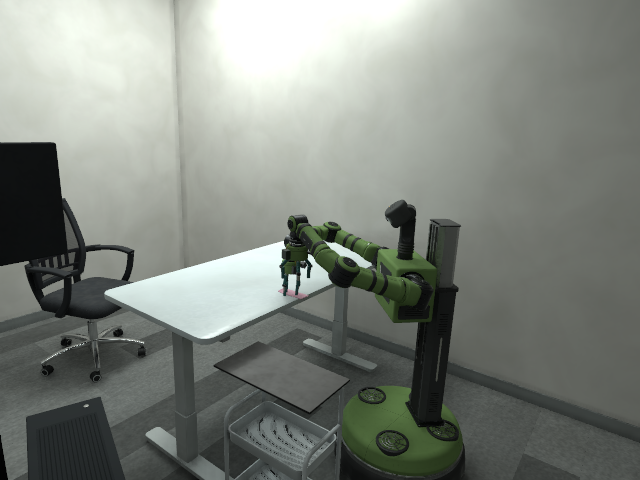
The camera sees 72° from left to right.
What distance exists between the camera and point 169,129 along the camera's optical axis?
3.88 m

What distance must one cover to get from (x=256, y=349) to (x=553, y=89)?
1.89 metres

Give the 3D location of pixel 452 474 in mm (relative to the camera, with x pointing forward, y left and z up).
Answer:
(1804, -543, -961)

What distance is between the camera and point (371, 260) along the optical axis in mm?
2013

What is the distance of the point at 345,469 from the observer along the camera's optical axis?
6.170 ft

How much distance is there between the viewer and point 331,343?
122.86 inches

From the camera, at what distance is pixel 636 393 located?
2208 mm

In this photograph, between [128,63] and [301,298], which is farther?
[128,63]

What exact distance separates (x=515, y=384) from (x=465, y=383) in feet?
0.93

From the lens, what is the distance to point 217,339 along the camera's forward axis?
1583 millimetres

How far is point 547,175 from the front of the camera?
2.27 m

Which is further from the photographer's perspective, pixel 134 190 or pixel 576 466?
pixel 134 190

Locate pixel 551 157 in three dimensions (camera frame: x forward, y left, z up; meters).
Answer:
(2.241, -1.178, 0.420)

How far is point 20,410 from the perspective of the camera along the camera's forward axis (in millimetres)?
2289

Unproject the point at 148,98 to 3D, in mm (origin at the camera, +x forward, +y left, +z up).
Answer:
(3670, 1429, 1179)

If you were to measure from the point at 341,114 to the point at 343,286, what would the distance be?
1753 millimetres

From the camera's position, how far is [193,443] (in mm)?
1935

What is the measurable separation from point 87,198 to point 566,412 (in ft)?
11.62

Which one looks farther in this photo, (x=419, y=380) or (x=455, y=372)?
(x=455, y=372)

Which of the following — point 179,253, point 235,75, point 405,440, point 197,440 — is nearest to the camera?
point 405,440

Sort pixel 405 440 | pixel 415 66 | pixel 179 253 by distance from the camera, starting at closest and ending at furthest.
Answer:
pixel 405 440, pixel 415 66, pixel 179 253

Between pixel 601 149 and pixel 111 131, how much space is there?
3312mm

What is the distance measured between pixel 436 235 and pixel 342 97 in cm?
150.5
